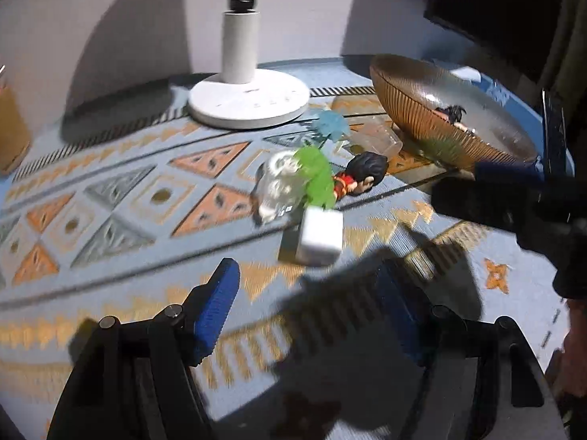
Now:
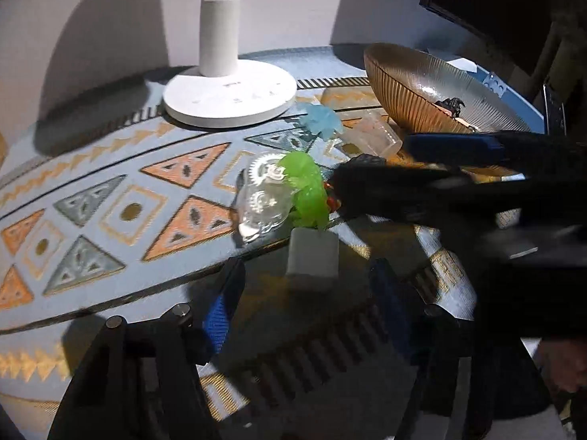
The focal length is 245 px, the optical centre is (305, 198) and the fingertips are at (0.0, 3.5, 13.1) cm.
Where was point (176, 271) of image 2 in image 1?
[202, 246]
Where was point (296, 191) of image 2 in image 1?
[308, 180]
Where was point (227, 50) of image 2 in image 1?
[247, 59]
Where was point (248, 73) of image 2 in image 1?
[266, 81]
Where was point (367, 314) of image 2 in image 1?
[367, 286]
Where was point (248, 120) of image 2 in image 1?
[266, 122]
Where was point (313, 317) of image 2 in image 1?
[320, 286]
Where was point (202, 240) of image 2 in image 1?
[226, 220]
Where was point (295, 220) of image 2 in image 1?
[307, 203]
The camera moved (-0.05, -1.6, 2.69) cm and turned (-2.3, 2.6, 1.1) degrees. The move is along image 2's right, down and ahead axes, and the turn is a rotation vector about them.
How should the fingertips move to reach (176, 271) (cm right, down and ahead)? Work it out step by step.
Match in image 1: (202, 246)
Lens distortion: too large to triangulate
Estimated depth ≈ 12.9 cm
Right of the camera ≈ -7.8 cm
Down from the camera ≈ 4.4 cm
From the fingertips = (right, down, depth) - fingertips = (-7.8, 4.4, 12.9) - (0.0, 3.5, 13.1) = (-7.8, 0.9, -0.2) cm
Between the fingers? no
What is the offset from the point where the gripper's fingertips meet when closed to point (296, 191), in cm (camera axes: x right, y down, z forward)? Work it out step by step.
Match in image 1: (308, 180)
Lens distortion: small
With the camera's turn undone = (308, 180) rotated by (2.3, -2.6, -1.1) degrees = (296, 170)
Disparity in y = 170 - 191 = -21 px
Pixels from centre = 170 - 198 = -28 px
Depth = (focal length · move down - pixels from centre · move ahead) / disparity = (245 · (-1.6) - (-28) · 2.69) / (-21) = (-392 - (-75.32)) / (-21) = -316.68 / (-21) = 15.1 cm
Right of the camera = (x - centre x) · depth / focal length = (296 - 305) · 15.1 / 245 = -0.6 cm
Down from the camera = (y - centre y) · depth / focal length = (191 - 198) · 15.1 / 245 = -0.4 cm
From the fingertips = (right, down, depth) - fingertips = (-0.6, -0.4, 15.1) - (0.0, 3.5, 13.1) = (-0.6, -3.9, 2.0) cm
Between the fingers? no
